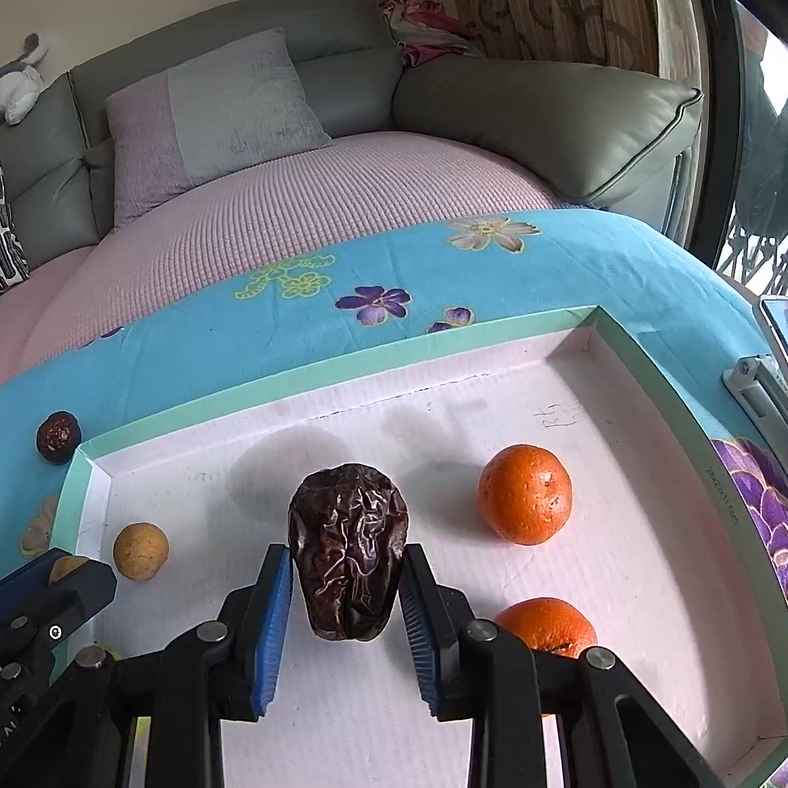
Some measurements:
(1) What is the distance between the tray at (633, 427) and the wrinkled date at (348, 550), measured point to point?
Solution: Approximately 149 mm
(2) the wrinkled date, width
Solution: Approximately 33 mm
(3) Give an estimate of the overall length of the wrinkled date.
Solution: Approximately 53 mm
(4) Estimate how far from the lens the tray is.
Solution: Approximately 155 mm
